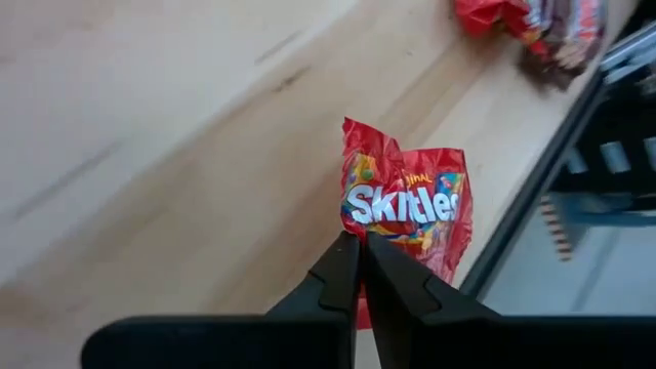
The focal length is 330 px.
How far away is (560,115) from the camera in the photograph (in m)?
0.223

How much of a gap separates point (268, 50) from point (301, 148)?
0.039 m

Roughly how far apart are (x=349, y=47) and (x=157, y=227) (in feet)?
0.339

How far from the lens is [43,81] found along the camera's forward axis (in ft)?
0.306

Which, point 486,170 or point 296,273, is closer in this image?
point 296,273

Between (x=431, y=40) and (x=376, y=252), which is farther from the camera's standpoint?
(x=431, y=40)

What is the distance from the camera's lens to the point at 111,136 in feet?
0.331

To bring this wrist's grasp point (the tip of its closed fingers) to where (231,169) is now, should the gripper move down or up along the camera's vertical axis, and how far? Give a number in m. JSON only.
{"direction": "up", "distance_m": 0.026}

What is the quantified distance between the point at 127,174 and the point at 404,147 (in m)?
0.113

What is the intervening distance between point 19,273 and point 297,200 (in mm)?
85

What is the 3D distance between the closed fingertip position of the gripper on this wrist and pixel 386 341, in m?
0.037

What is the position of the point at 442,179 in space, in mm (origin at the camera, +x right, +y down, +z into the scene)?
(40, -3, 119)

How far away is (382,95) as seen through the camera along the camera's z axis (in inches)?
5.93

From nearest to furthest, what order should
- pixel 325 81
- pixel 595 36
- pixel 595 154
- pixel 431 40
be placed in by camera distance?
pixel 325 81 < pixel 431 40 < pixel 595 36 < pixel 595 154

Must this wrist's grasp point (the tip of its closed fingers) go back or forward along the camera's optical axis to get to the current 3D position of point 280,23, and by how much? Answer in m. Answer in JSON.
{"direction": "forward", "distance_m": 0.018}

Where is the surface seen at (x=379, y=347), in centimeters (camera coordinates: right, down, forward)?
(1.3, 4.1, 8.5)

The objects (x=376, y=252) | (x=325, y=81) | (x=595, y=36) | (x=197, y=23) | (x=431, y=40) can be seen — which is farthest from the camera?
(x=595, y=36)

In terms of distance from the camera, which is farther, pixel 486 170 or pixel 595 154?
pixel 595 154

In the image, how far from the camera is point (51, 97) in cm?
9.4

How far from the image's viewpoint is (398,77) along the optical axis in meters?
0.155

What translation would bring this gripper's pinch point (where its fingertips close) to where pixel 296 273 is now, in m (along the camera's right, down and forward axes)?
(-0.023, 0.014, 0.020)

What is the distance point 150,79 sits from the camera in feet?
0.348

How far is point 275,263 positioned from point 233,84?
0.068 m

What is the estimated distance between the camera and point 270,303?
124 mm

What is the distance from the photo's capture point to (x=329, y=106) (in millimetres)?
137

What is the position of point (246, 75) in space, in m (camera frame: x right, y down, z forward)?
(-0.031, -0.041, 0.121)

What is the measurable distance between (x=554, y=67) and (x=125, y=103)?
22.2 centimetres
